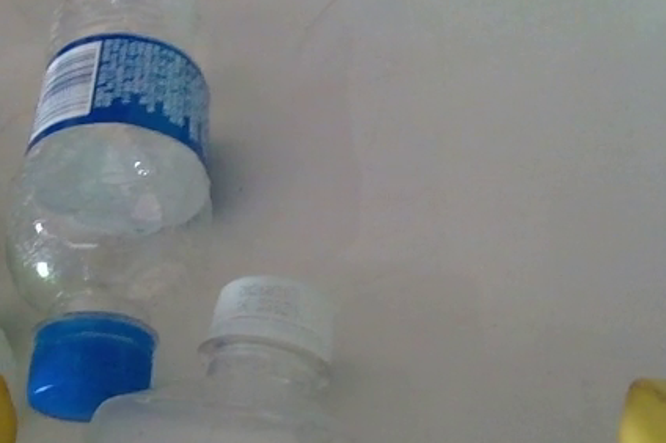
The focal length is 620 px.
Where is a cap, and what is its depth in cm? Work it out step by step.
Location: (93, 358)
Edge pixels: (32, 357), (150, 376)
Span in the image = √((150 - 32)² + (376 - 357)²) = 120 px
Actual span ≈ 2.9 cm
Depth = focal length × actual span / span in the image = 620 × 2.9 / 120 = 15.0 cm
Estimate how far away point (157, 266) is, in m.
0.18
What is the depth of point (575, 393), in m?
0.15
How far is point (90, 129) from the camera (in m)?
0.17
